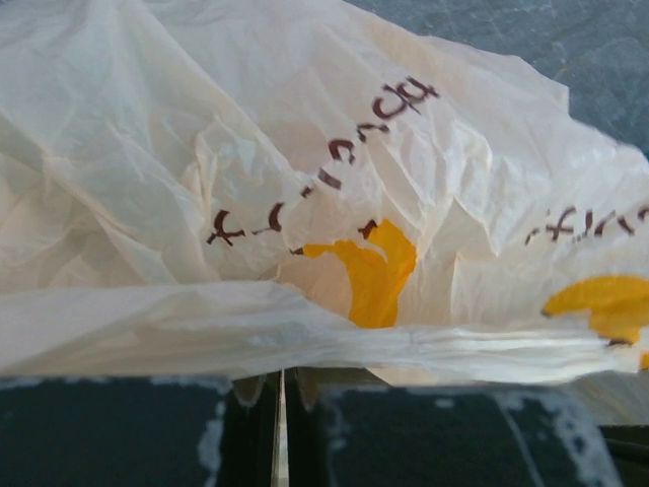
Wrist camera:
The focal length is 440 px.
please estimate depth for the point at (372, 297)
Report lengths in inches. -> approx. 6 inches
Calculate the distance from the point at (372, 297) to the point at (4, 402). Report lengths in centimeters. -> approx. 12 centimeters
